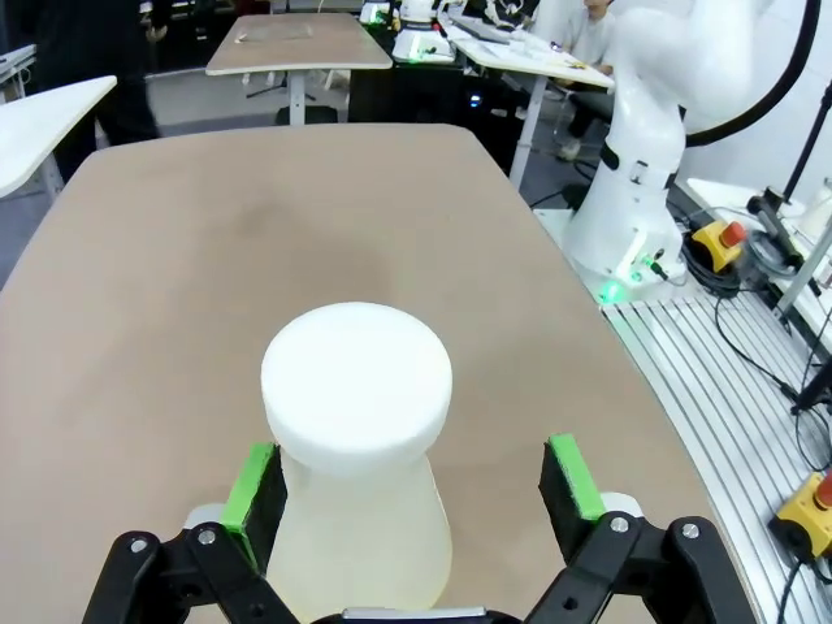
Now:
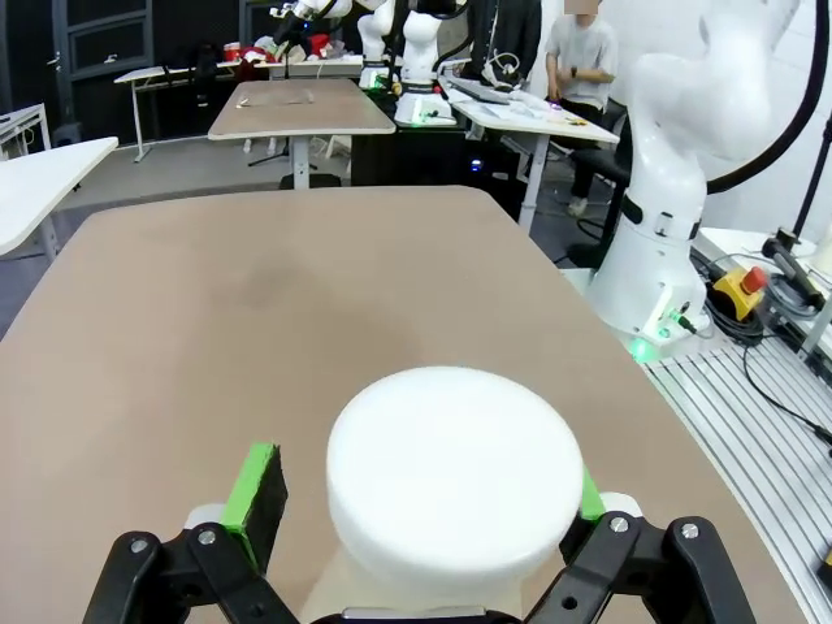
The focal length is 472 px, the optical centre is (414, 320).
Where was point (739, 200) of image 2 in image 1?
[736, 154]
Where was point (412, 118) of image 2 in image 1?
[410, 54]
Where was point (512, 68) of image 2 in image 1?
[516, 8]
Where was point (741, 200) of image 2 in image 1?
[738, 154]
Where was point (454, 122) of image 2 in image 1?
[452, 59]
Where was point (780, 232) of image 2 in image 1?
[768, 190]
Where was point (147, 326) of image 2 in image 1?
[144, 258]
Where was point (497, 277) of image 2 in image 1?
[470, 215]
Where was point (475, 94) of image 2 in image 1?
[475, 32]
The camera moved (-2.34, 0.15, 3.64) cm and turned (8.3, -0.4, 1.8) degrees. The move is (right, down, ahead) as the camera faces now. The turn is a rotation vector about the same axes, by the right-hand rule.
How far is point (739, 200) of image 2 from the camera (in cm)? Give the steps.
Same point in image 1: (736, 154)
Lens distortion: too large to triangulate
Depth by eye ≈ 200.6 cm
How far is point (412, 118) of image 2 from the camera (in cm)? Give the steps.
Same point in image 1: (410, 54)
Lens distortion: too large to triangulate
Depth by eye ≈ 151.3 cm
